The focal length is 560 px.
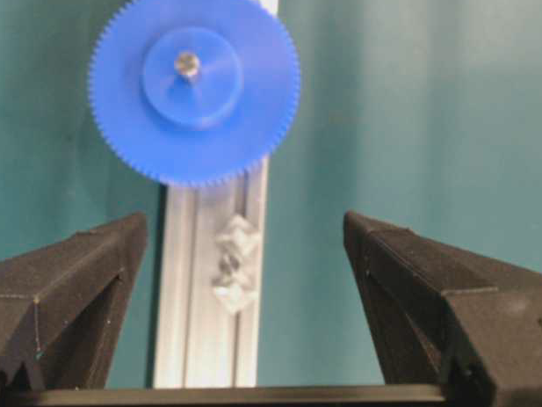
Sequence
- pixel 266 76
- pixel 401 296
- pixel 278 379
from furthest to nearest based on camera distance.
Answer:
pixel 278 379 → pixel 266 76 → pixel 401 296

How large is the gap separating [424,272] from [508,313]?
0.020 metres

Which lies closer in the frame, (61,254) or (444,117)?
(61,254)

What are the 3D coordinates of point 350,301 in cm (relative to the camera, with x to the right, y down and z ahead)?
(5.1, 6.2, 35.8)

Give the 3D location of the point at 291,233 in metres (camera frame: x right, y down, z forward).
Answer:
(0.013, 0.019, 0.362)

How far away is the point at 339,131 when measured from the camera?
14.53 inches

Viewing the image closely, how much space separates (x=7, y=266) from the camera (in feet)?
0.369

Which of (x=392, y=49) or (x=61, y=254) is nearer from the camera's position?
(x=61, y=254)

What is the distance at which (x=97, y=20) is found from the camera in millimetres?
375

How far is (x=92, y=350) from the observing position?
0.423 feet

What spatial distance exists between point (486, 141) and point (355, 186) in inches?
3.61

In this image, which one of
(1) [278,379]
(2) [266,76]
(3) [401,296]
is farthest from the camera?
(1) [278,379]

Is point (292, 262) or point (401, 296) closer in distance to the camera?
point (401, 296)

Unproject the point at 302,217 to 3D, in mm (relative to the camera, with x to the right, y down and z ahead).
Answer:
(21, 9, 363)

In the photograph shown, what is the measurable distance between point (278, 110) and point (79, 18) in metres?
0.162

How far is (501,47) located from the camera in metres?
0.375

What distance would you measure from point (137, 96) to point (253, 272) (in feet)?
0.401

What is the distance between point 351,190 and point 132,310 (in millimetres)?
161

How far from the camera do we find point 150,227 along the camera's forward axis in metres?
0.362

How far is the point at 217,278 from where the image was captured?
333mm

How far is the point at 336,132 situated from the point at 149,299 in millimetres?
163

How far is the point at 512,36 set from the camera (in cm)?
37.6

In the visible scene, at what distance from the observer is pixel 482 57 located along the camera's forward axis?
0.374 metres
